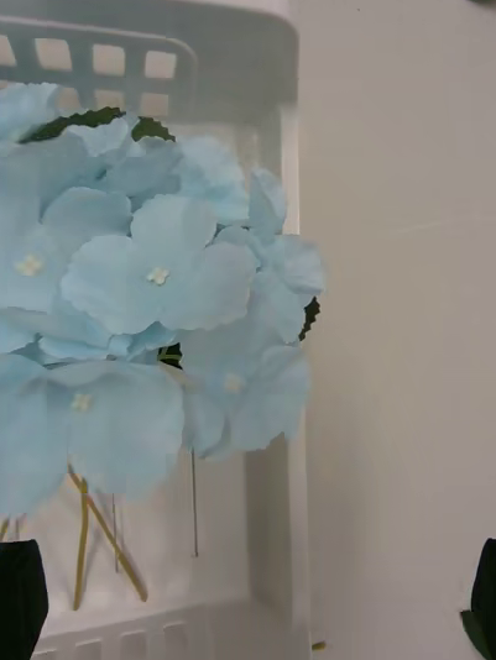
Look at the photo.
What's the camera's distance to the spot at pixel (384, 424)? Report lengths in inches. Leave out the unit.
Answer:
14.5
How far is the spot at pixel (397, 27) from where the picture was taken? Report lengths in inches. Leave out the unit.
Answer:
13.9
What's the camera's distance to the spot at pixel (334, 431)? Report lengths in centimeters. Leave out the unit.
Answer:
35.8
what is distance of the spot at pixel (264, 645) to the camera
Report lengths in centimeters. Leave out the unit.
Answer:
29.0
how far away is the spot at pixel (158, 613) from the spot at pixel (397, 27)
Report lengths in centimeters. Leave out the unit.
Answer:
44.6
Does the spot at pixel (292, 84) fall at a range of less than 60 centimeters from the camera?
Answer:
yep
